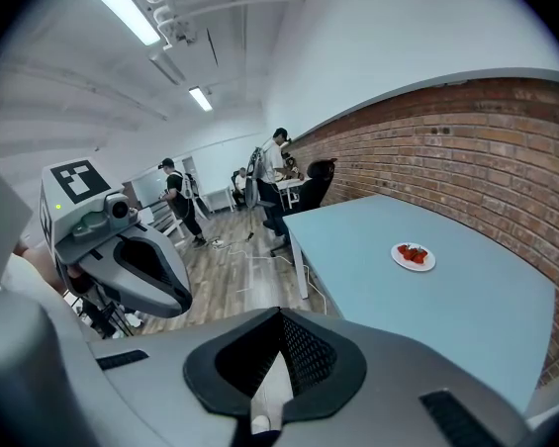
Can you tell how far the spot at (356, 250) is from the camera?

50.3 centimetres.

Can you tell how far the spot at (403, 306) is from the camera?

26.5 centimetres.

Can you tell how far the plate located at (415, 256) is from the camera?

36.5 centimetres.

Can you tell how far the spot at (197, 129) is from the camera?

367.4 centimetres.

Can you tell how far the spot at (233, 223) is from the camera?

329.5 centimetres.

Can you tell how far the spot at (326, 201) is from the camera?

201.0 centimetres.

